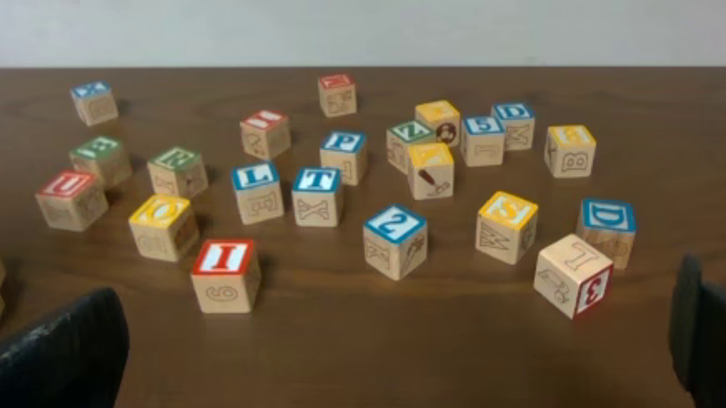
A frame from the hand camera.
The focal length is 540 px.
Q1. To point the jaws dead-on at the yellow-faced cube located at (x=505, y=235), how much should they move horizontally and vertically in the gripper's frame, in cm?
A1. right 6.8cm; down 12.4cm

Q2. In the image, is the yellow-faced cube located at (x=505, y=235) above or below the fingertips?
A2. above

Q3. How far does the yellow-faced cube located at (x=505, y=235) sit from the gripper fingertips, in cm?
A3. 25.6cm

